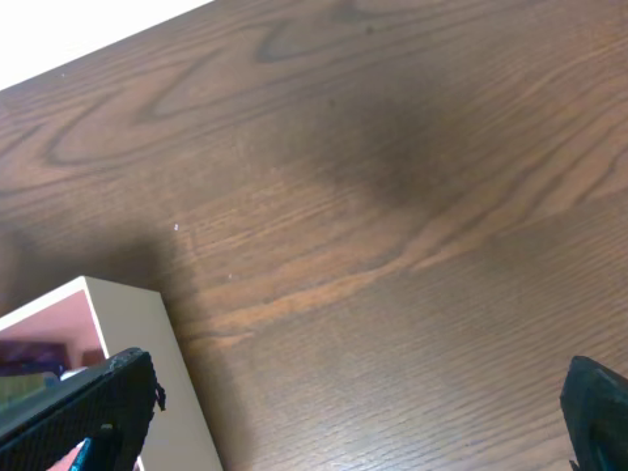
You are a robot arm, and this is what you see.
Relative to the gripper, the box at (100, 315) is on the left.
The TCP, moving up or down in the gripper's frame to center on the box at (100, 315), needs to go 94 millimetres down.
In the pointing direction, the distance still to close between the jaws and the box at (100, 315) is 158 millimetres.
